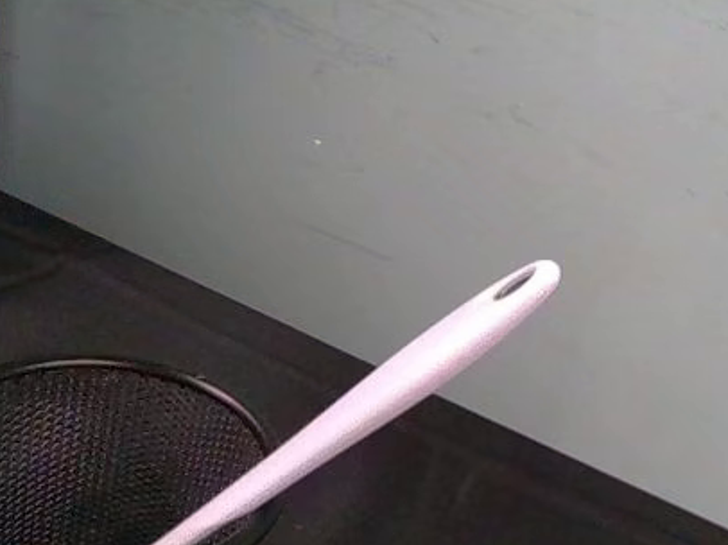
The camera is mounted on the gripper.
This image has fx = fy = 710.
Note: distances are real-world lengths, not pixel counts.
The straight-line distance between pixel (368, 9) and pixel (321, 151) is 145 mm.
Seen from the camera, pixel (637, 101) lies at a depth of 619 mm.
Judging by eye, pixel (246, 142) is 780 mm from the camera.
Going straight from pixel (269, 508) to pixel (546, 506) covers 241 mm.
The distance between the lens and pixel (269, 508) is 162 mm.
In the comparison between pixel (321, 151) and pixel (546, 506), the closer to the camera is pixel (546, 506).
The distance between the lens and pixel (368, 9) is 691 mm.
